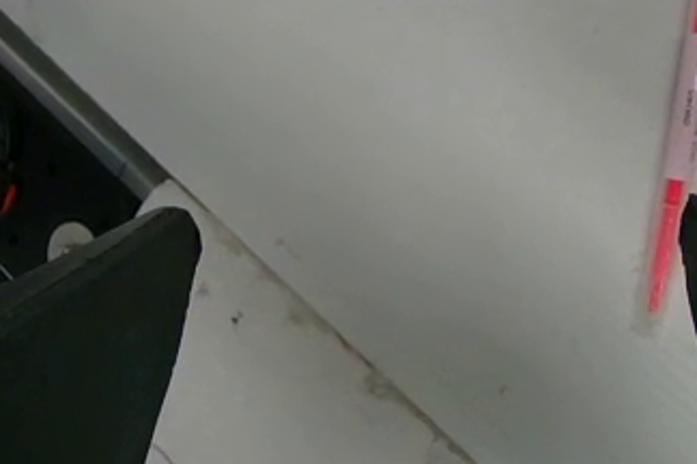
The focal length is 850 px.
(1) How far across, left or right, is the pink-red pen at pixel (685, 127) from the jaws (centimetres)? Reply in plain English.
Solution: With respect to the gripper tips, the lateral displacement of the pink-red pen at pixel (685, 127) is 8 centimetres to the right.
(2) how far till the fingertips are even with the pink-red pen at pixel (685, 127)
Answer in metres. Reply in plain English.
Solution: The forward distance from the fingertips along the gripper's axis to the pink-red pen at pixel (685, 127) is 0.10 metres.
